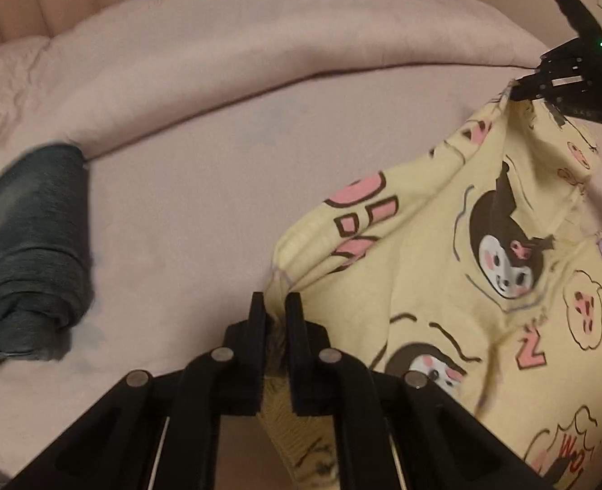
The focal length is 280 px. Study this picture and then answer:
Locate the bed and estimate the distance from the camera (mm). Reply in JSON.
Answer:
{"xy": [196, 189], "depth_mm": 245}

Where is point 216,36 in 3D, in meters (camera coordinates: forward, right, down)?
(0.270, -0.102, -0.266)

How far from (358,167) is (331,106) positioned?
0.350 ft

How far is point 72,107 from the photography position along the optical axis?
23.0 centimetres

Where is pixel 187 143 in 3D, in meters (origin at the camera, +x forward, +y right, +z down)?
(0.280, -0.127, -0.114)

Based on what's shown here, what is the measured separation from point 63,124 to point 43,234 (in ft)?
0.603

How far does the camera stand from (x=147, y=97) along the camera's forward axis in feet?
0.855

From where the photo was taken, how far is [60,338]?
169 millimetres

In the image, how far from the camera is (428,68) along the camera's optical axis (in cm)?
36.2

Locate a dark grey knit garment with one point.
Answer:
(25,253)

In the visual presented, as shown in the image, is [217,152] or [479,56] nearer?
[217,152]

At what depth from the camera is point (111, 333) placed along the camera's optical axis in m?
0.176

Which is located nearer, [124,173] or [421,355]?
[421,355]

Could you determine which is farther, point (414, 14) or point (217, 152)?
point (414, 14)

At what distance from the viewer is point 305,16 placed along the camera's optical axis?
292mm

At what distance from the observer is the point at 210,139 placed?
0.922 feet

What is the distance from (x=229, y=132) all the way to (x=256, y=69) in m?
0.096

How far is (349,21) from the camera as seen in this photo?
0.987 feet
